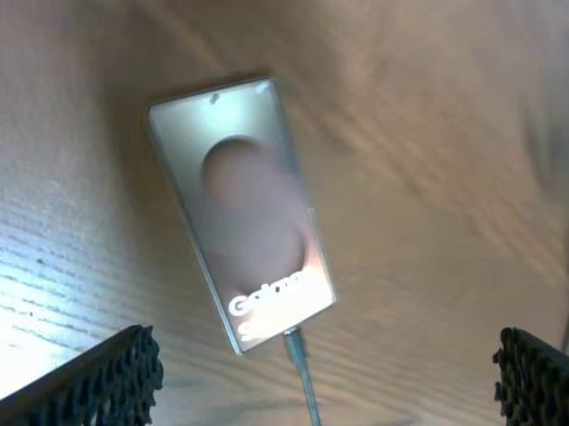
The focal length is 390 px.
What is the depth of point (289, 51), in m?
0.252
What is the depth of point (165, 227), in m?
0.223
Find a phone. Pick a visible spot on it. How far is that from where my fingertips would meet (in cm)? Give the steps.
Where the fingertips would meet: at (334, 349), depth: about 9.5 cm
Phone: at (219, 131), depth: about 22.5 cm
Ahead = object depth - fingertip depth = 22.5 - 9.5 = 13.0 cm
Right of the fingertips: about -6.8 cm
Down from the fingertips: about -8.1 cm
Straight-line distance = sqrt(ahead^2 + right^2 + down^2) = sqrt(13.0^2 + (-6.8)^2 + (-8.1)^2) = 16.8 cm
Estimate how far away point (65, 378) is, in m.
0.068
